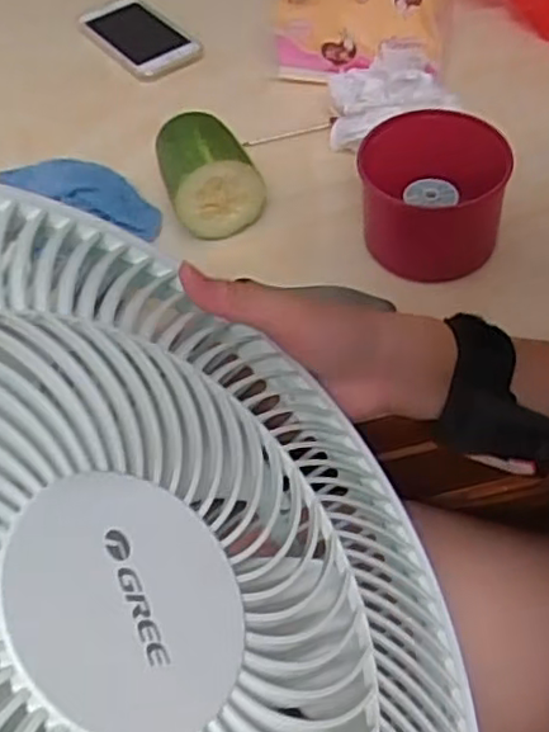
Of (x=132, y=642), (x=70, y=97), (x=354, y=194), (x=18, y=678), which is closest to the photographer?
(x=18, y=678)

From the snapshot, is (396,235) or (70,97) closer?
(396,235)

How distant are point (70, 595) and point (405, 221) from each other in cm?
32.7

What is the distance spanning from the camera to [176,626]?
0.823ft

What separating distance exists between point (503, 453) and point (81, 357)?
8.15 inches

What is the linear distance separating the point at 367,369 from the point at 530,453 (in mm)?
93

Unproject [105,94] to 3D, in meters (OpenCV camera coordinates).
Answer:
(-0.151, -0.245, 0.708)

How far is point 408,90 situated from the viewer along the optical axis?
22.04 inches

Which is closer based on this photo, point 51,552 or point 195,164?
point 51,552

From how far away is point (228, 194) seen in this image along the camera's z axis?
1.810 ft

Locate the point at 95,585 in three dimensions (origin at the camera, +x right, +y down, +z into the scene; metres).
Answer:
(-0.054, 0.067, 0.244)

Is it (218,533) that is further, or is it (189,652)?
(218,533)

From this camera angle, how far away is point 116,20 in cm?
77.0

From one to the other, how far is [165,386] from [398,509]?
14.0 centimetres

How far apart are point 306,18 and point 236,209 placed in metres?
0.201

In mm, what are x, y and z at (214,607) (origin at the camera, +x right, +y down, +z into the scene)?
(-20, 81, 266)

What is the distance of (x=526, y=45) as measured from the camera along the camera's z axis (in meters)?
0.678

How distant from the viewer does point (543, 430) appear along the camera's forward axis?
0.383 metres

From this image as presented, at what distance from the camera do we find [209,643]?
0.838 feet

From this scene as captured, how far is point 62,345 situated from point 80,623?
0.331 feet

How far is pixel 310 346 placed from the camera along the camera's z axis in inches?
14.67

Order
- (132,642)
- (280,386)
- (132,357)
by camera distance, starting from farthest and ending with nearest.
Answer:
1. (280,386)
2. (132,357)
3. (132,642)

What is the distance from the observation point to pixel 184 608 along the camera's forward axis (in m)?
0.257
